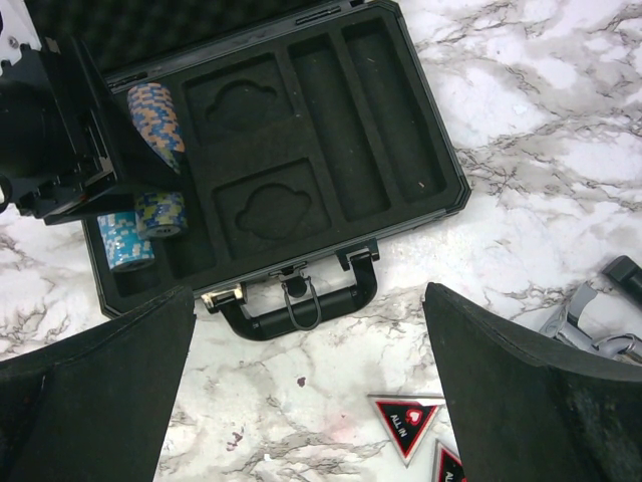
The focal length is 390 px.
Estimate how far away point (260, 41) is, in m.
0.36
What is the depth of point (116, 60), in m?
0.37
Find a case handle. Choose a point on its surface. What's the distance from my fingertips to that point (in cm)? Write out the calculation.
Where the fingertips would meet: at (308, 295), depth ≈ 14.9 cm
Case handle: at (317, 310), depth ≈ 35.2 cm
Ahead = object depth − fingertip depth = 35.2 − 14.9 = 20.3 cm
Right of the fingertips ≈ 0.0 cm
Down from the fingertips ≈ 4.0 cm
Total distance = √(ahead² + right² + down²) = √(20.3² + 0.0² + 4.0²) = 20.7 cm
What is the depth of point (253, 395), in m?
0.37
